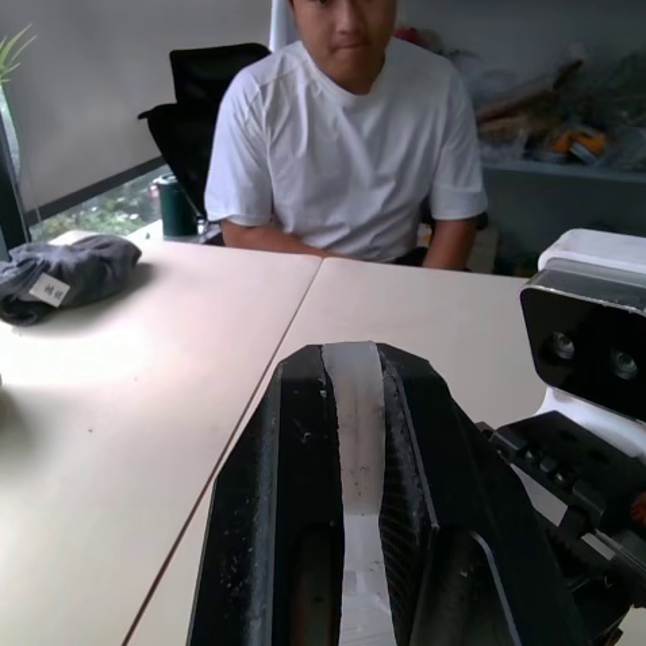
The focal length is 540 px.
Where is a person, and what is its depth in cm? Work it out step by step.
Pixel: (348, 133)
Edge pixels: (218, 113), (478, 139)
Span in the image = sqrt((478 - 218)**2 + (139 - 113)**2) = 261 px
Real span ~ 44.3 cm
Depth = focal length * real span / span in the image = 540 * 44.3 / 261 = 91.7 cm
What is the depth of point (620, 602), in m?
0.135
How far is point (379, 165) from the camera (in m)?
0.900
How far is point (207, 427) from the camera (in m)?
0.414
